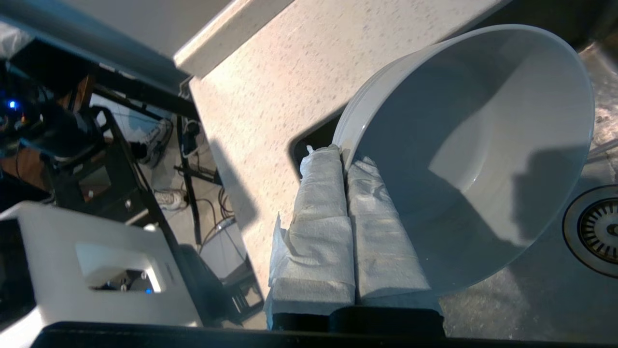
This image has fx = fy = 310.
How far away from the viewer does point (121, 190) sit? Point (121, 190) sits about 547 mm away.
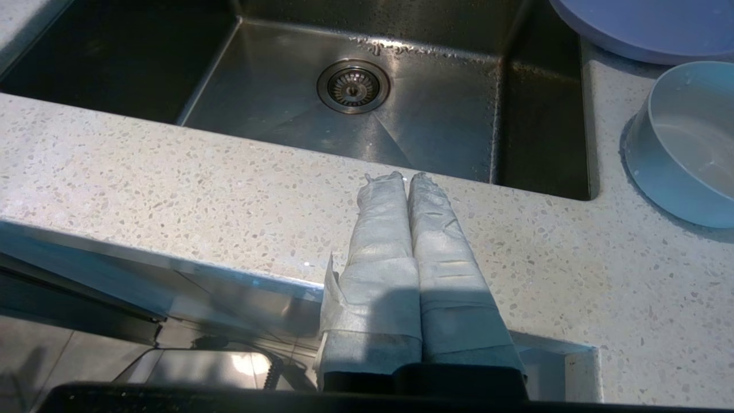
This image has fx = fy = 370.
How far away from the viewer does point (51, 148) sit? Point (51, 148) sits about 273 mm away.
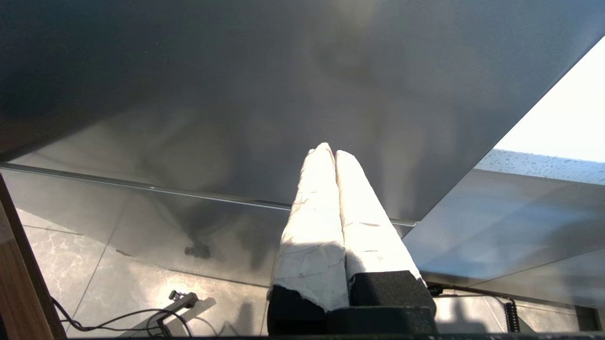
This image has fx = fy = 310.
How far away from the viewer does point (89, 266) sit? Point (89, 266) sits about 990 mm away.
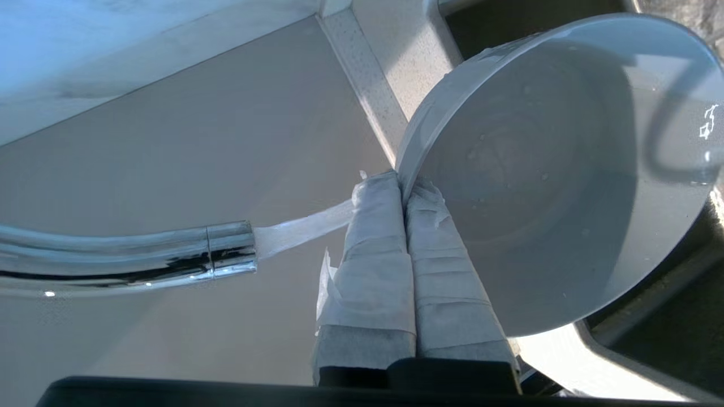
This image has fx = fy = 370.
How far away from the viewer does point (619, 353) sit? Point (619, 353) sits about 369 mm away.
